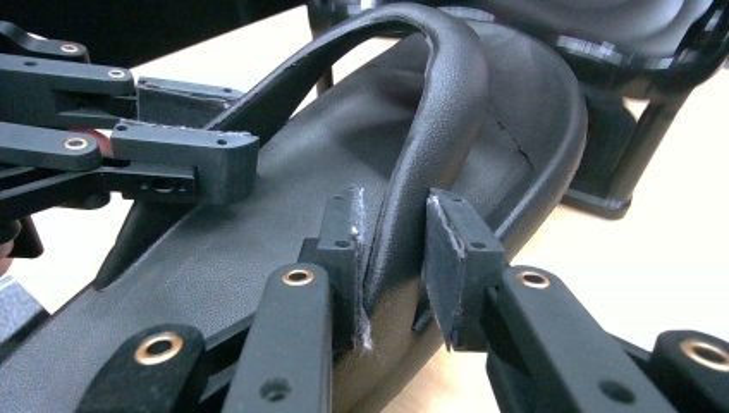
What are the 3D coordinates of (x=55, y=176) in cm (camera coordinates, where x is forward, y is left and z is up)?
(9.1, 7.6, 0.7)

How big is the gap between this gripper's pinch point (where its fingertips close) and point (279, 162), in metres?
0.078

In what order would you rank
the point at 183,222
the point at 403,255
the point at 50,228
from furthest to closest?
the point at 50,228 > the point at 183,222 > the point at 403,255

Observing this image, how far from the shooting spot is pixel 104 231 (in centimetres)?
25.7

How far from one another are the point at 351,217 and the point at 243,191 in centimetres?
5.5

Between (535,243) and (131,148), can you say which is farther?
(535,243)

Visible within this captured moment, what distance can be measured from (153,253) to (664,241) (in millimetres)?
294

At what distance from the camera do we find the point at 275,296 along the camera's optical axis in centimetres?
6.3

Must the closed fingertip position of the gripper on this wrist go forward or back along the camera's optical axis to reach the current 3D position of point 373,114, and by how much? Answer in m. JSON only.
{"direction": "forward", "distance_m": 0.068}

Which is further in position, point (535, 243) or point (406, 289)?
point (535, 243)

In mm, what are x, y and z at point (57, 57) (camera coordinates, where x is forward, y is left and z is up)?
(135, 111, 54)

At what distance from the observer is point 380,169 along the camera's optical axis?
0.551 feet

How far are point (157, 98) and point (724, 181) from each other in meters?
0.384

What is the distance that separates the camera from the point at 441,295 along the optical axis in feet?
0.271

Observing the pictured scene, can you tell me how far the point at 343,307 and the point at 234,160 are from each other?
6.1cm

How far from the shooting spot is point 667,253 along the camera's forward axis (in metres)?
0.234

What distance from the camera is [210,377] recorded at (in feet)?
0.191

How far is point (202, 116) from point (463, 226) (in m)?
0.100

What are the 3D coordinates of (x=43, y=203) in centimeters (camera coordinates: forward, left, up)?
(9.4, 8.1, 0.1)

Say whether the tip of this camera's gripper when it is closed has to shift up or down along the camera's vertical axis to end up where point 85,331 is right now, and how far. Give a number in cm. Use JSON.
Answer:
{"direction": "down", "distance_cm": 3.8}

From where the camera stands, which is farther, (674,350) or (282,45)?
(282,45)

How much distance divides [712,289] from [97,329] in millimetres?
306

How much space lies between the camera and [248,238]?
5.82 inches

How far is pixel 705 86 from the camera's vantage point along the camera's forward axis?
0.414 m

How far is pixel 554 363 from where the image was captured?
0.162ft

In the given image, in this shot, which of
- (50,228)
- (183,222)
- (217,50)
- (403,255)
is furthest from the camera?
(217,50)

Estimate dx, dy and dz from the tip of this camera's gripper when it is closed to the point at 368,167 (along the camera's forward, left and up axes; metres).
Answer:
(0.056, 0.007, 0.024)
